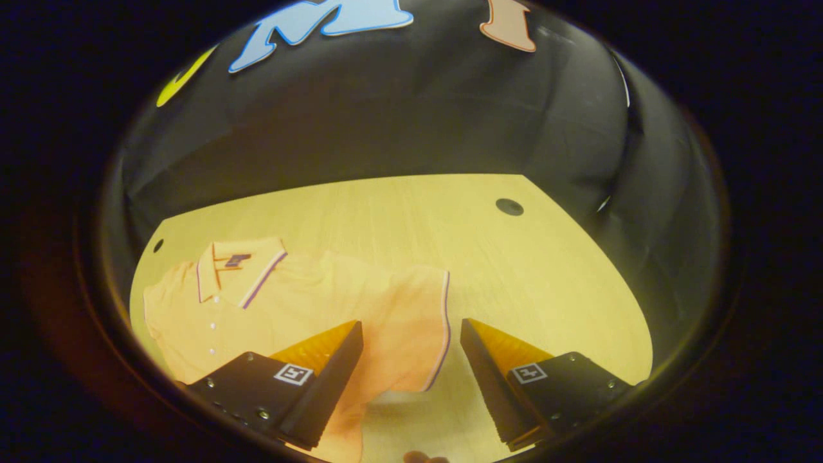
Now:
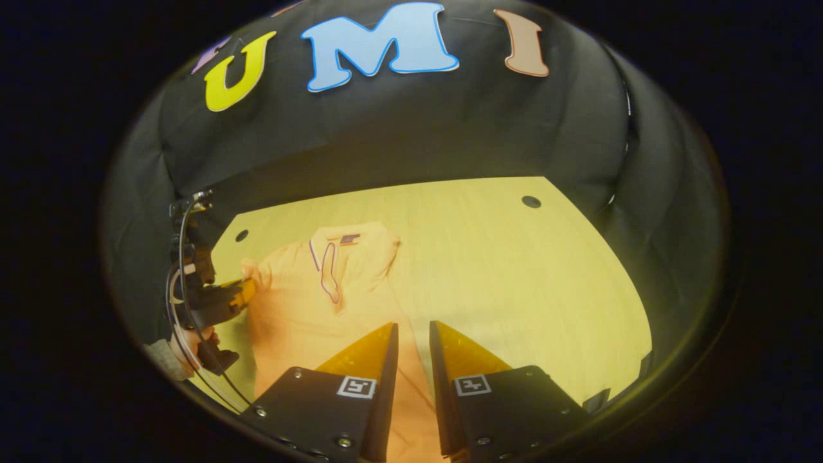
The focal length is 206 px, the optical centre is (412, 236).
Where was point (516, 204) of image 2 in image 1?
[490, 209]
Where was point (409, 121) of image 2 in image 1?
[334, 94]
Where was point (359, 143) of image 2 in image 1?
[271, 127]
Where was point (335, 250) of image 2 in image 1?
[210, 281]
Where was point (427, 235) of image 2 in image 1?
[335, 263]
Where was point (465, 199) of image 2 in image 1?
[408, 203]
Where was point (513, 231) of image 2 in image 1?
[480, 257]
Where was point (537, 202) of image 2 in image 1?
[517, 207]
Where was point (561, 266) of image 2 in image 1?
[559, 316]
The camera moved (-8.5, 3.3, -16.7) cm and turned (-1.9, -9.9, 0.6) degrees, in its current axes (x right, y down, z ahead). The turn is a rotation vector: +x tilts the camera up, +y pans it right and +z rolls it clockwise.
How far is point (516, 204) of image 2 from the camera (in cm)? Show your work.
In image 1: (490, 209)
Lens distortion: too large to triangulate
Estimated depth ≈ 47.7 cm
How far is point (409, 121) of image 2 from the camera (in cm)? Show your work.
In image 1: (334, 94)
Lens distortion: too large to triangulate
Estimated depth ≈ 43.7 cm
